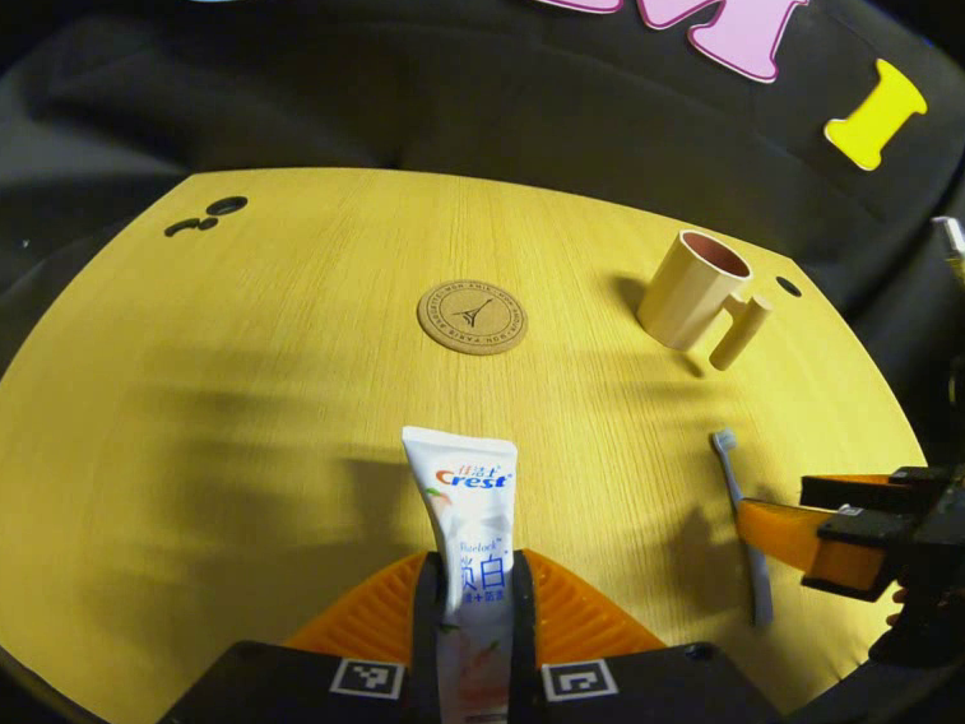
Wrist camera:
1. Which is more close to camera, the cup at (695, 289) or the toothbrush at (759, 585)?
From the camera's viewpoint, the closer of the cup at (695, 289) and the toothbrush at (759, 585) is the toothbrush.
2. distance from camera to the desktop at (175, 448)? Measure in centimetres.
The desktop at (175, 448) is at a depth of 21.0 centimetres.
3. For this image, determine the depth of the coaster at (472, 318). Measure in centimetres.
The coaster at (472, 318) appears at a camera distance of 33.3 centimetres.
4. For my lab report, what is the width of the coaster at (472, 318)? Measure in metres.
A grasp on the coaster at (472, 318) requires a jaw opening of about 0.093 metres.
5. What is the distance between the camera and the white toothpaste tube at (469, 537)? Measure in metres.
The estimated depth of the white toothpaste tube at (469, 537) from the camera is 0.122 metres.
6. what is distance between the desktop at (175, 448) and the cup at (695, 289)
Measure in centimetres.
distance from the desktop at (175, 448) to the cup at (695, 289) is roughly 41.4 centimetres
